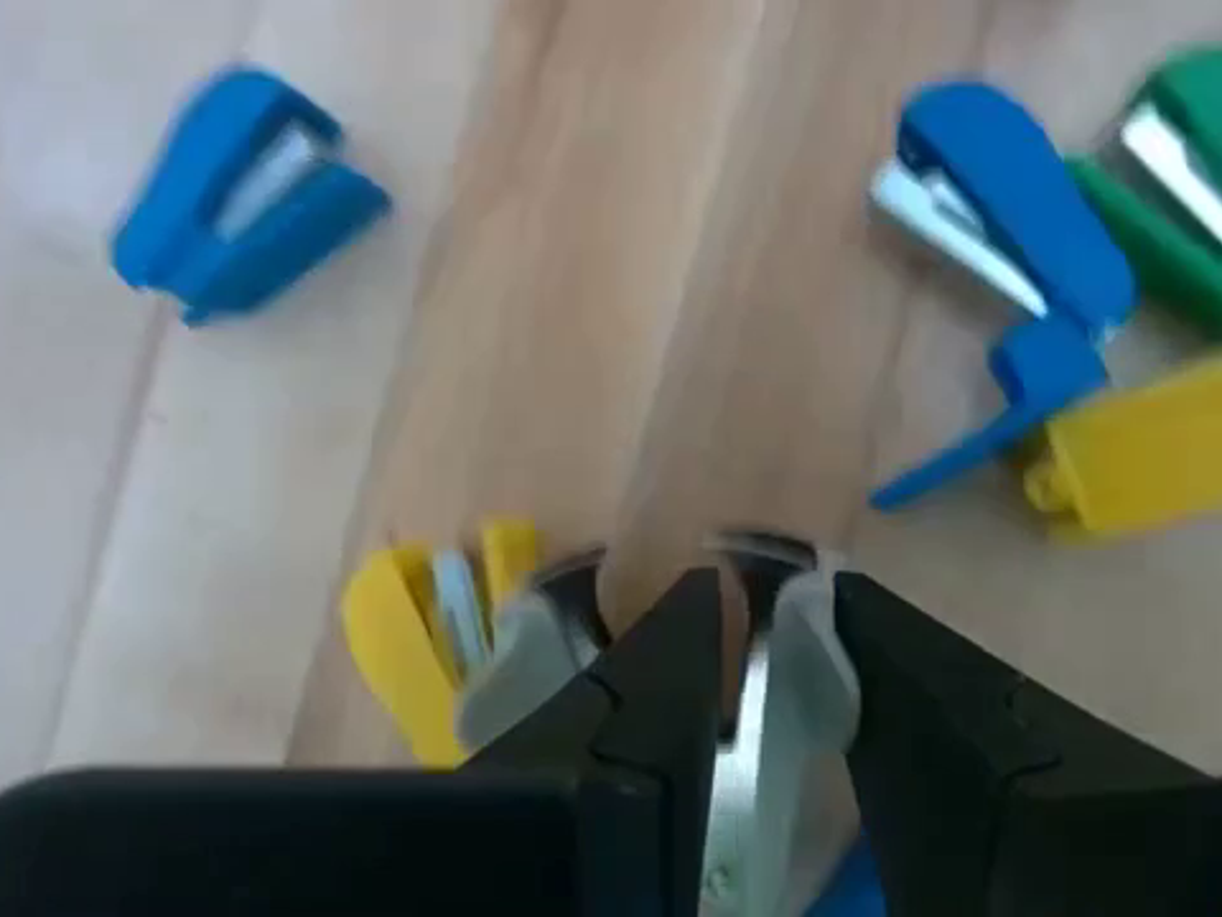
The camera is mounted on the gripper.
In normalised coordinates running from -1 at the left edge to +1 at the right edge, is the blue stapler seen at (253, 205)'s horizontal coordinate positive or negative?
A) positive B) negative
B
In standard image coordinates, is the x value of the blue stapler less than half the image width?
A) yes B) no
A
